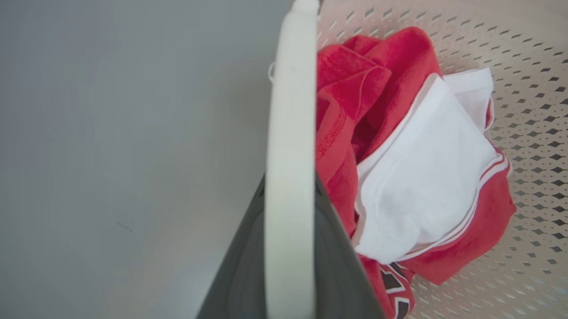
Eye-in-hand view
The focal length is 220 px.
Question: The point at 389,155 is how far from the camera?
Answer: about 13.5 cm

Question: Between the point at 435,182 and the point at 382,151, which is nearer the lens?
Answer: the point at 382,151

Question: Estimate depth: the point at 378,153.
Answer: about 13.3 cm

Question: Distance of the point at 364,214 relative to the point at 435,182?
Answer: about 6.5 cm

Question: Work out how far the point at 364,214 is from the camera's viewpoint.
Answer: about 13.7 cm

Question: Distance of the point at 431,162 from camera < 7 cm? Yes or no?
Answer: no

